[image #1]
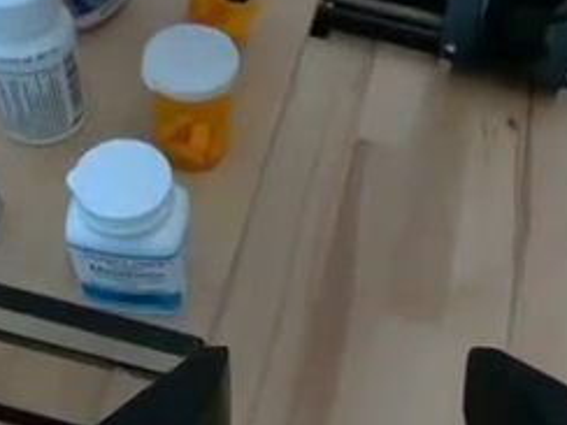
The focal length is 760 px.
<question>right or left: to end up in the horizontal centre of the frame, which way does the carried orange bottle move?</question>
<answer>right</answer>
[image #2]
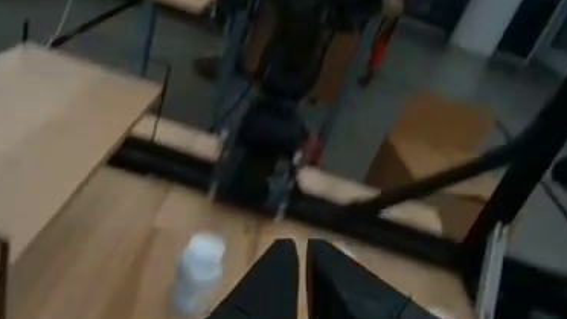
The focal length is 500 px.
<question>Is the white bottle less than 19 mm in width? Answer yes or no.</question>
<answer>no</answer>
